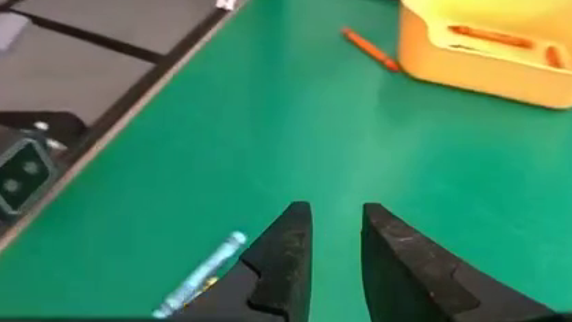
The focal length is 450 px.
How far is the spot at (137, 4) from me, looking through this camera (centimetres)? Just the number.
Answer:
211.2
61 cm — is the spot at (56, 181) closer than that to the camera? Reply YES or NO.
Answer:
YES
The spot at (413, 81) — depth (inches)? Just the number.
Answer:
17.5
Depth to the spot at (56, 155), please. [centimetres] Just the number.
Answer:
35.6
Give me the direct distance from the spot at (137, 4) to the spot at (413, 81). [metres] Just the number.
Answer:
1.977
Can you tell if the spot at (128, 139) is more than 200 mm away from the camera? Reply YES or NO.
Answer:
YES
